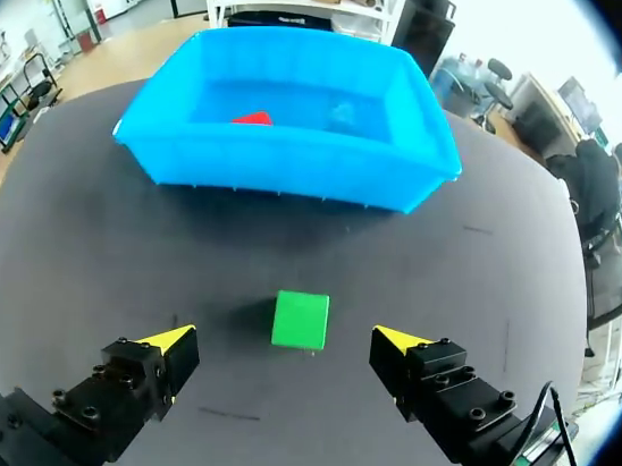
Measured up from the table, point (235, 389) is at 0.0 centimeters.
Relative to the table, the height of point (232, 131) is 7.1 centimeters.
